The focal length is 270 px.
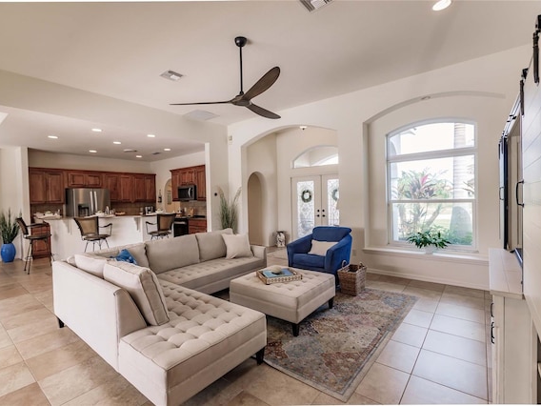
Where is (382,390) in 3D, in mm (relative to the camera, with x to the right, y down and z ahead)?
(803, 1353, 1997)

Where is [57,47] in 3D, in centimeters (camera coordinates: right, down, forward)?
(-237, -173, 290)

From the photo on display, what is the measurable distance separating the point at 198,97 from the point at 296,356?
4106 mm

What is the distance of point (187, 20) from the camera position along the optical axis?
261 cm

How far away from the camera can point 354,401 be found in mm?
1880

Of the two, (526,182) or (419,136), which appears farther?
(419,136)

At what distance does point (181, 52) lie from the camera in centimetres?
318

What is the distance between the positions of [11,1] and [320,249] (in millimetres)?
4414

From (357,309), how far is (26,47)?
15.9 feet

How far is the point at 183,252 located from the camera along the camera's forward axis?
393cm

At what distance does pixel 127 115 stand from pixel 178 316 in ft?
12.8

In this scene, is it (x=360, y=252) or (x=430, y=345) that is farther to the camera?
(x=360, y=252)

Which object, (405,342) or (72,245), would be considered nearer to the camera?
(405,342)

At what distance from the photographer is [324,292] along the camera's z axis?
124 inches

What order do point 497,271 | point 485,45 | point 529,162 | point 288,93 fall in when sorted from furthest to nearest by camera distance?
point 288,93, point 485,45, point 497,271, point 529,162

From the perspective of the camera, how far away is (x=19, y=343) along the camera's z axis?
2.56 metres

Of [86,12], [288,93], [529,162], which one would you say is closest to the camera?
[529,162]

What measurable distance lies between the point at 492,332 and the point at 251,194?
22.1 ft

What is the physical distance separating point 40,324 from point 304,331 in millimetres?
2978

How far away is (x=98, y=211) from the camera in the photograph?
7.86 meters

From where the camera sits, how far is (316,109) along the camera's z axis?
5208 mm

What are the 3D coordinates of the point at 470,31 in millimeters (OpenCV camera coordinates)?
(2206, -1898, 3114)

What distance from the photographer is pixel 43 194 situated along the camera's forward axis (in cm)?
698
